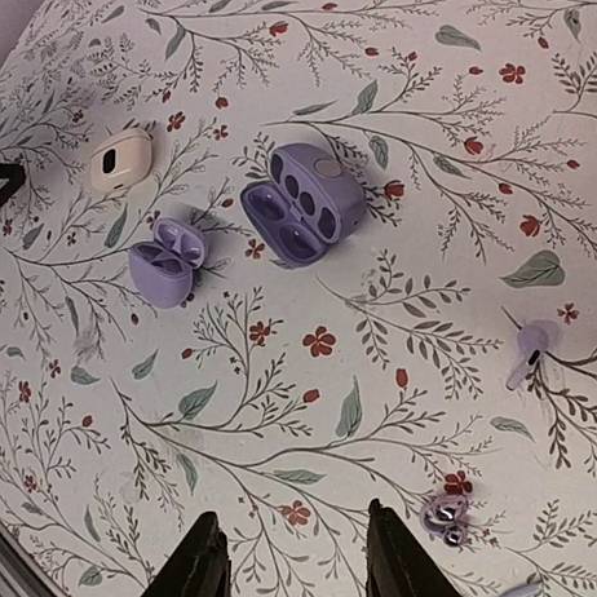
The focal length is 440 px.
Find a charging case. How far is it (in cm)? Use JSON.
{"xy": [312, 204], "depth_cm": 22.0}
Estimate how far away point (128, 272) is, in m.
0.29
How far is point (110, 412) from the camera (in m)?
0.28
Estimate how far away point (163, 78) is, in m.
0.32
